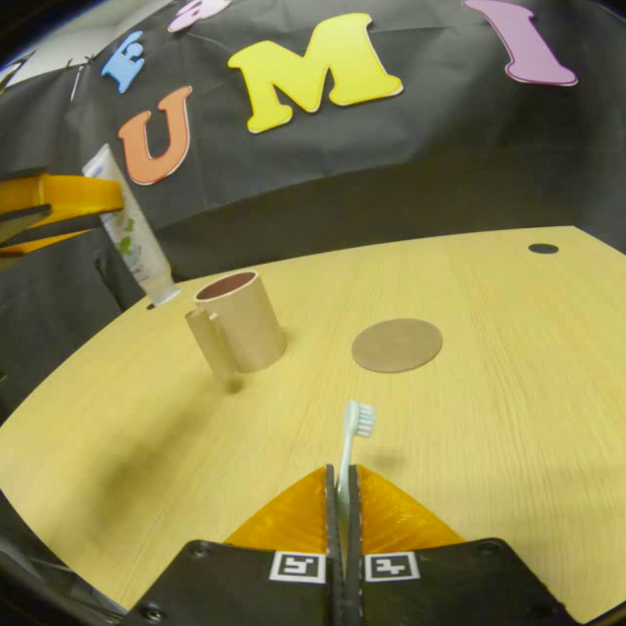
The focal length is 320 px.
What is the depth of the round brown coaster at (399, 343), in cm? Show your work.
Actual size: about 8.8 cm
Opposite edges: (353, 351), (441, 339)
Size in the image = sqrt((441 - 353)^2 + (351 - 339)^2) = 89 px
Depth = focal length * actual size / size in the image = 320 * 8.8 / 89 = 31.6 cm
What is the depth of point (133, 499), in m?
0.18
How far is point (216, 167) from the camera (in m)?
0.64
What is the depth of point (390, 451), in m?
0.20
